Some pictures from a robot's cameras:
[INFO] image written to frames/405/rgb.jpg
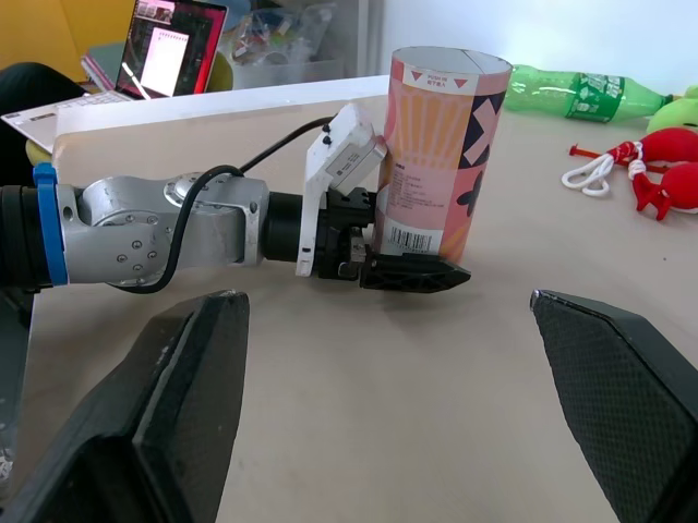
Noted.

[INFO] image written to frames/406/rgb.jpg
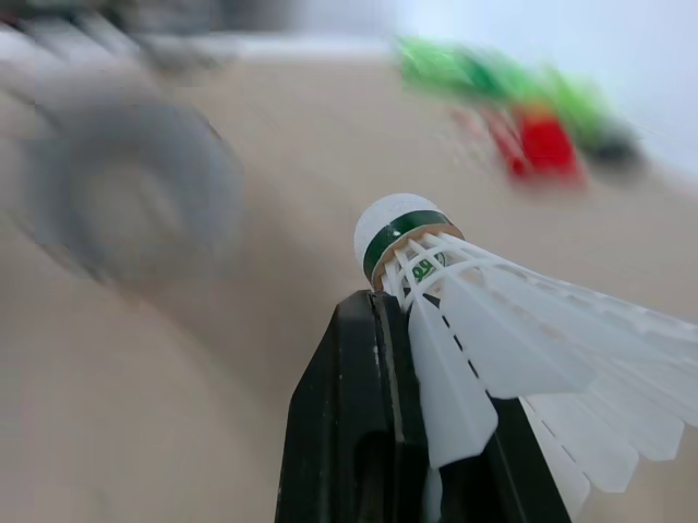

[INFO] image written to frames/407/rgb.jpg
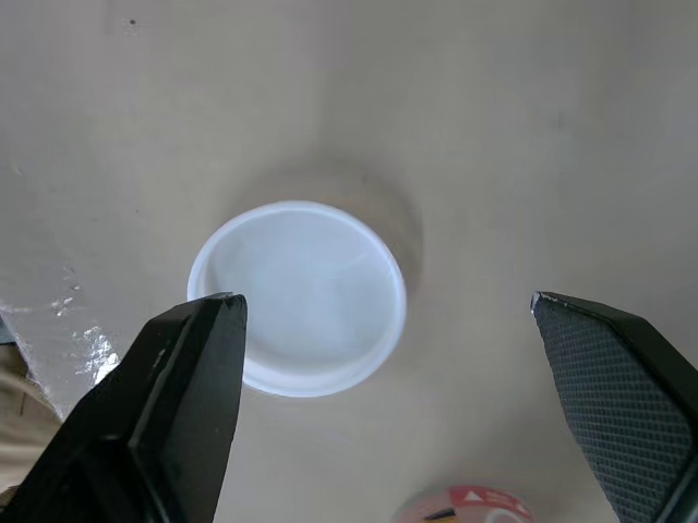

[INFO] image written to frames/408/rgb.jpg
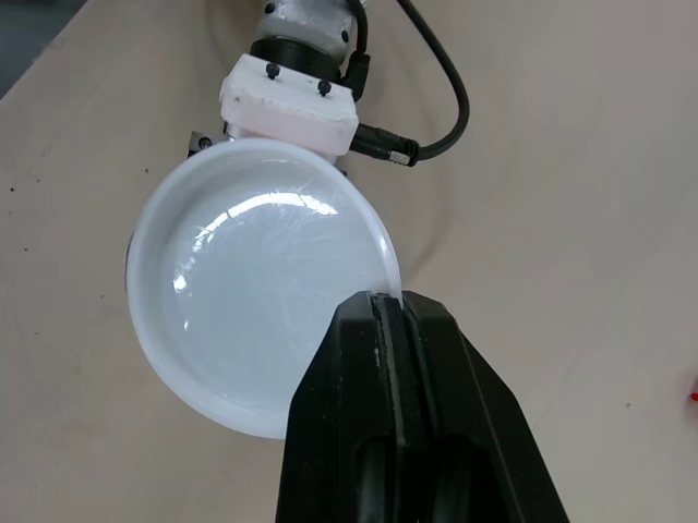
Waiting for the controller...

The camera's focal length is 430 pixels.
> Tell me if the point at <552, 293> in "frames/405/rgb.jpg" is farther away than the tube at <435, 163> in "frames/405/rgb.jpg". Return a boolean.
false
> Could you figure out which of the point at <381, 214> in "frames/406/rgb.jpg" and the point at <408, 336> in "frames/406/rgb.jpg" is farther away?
point at <381, 214> in "frames/406/rgb.jpg"
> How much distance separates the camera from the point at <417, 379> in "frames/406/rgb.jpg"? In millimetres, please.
64
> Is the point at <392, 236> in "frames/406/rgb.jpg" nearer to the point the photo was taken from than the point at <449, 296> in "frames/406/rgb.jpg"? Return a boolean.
false
